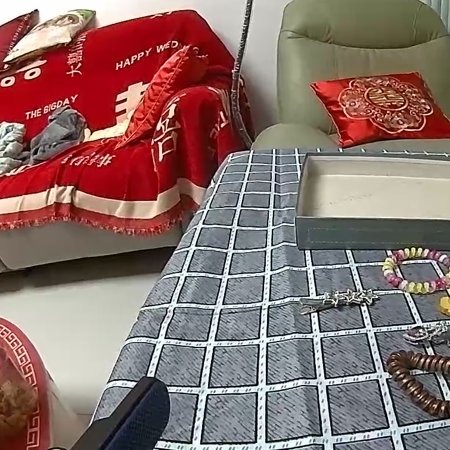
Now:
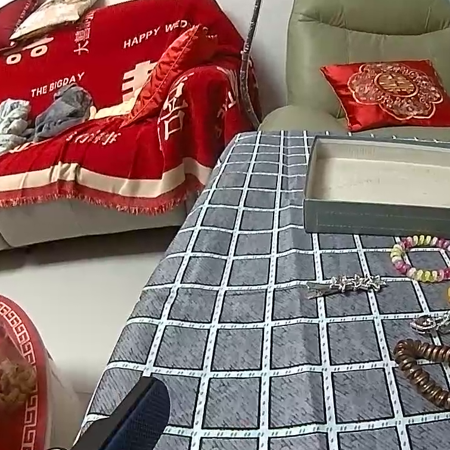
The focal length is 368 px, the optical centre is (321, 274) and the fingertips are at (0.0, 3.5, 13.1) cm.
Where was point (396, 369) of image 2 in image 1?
[390, 380]
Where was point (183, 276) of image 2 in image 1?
[179, 296]
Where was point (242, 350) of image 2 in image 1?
[238, 367]
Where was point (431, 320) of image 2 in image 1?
[423, 331]
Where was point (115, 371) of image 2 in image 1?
[114, 390]
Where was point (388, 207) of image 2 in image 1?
[379, 221]
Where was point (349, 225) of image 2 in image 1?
[341, 240]
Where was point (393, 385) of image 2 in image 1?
[387, 396]
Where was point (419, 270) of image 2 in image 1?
[411, 282]
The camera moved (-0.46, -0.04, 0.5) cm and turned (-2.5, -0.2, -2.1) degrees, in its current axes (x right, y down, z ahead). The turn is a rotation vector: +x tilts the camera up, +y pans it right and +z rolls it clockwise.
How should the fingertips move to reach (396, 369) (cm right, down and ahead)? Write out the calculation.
In image 1: (390, 380)
Lens distortion: small
Without the rotation = (390, 380) rotated by (2.5, 0.2, 2.1) degrees = (387, 365)
Parallax in x = 387 - 396 = -9 px, too small to triangulate
Depth by eye ≈ 22.5 cm
Right of the camera ≈ 4.8 cm
Down from the camera ≈ 6.1 cm
From the fingertips = (right, down, depth) - fingertips = (4.8, 6.1, 22.5) - (0.0, 3.5, 13.1) = (4.8, 2.6, 9.4) cm
If I closed now, would that point be between the fingertips? no
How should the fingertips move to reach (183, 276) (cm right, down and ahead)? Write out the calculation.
In image 1: (179, 296)
Lens distortion: small
Without the rotation = (179, 296) rotated by (2.5, 0.2, 2.1) degrees = (180, 275)
Parallax in x = 180 - 183 = -3 px, too small to triangulate
Depth by eye ≈ 29.1 cm
Right of the camera ≈ -11.5 cm
Down from the camera ≈ 0.2 cm
From the fingertips = (right, down, depth) - fingertips = (-11.5, 0.2, 29.1) - (0.0, 3.5, 13.1) = (-11.5, -3.3, 16.0) cm
If I closed now, would that point be between the fingertips? no
